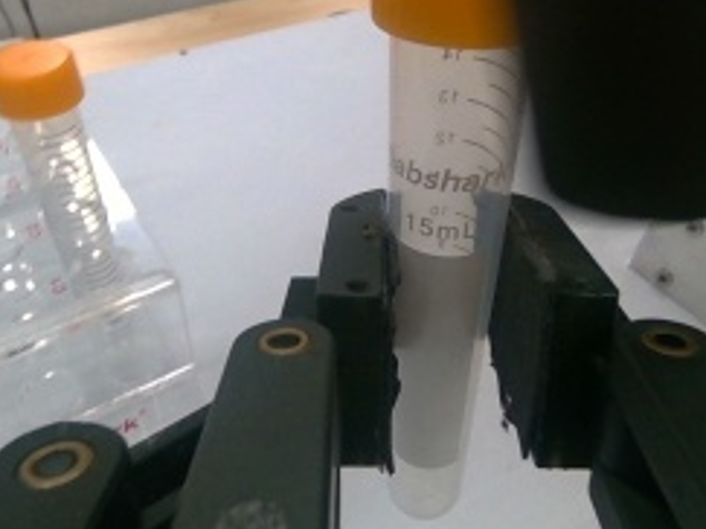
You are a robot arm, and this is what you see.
Prompt: Determine whether the orange-capped tube at 454,199 is positioned farther from the camera than the spot at 228,283.
Response: no

Prompt: how far is it the orange-capped tube at 454,199 to the spot at 42,306
Response: 5.0 inches

Prompt: Is it the spot at 291,39 or the spot at 565,478 that's farther from the camera?
Response: the spot at 291,39

Prompt: Tell me how far into the scene the spot at 42,306 sits, measured from the camera.
Response: 6.4 inches

Prompt: Find the distance between the spot at 126,335 and the camera.
Response: 6.8 inches

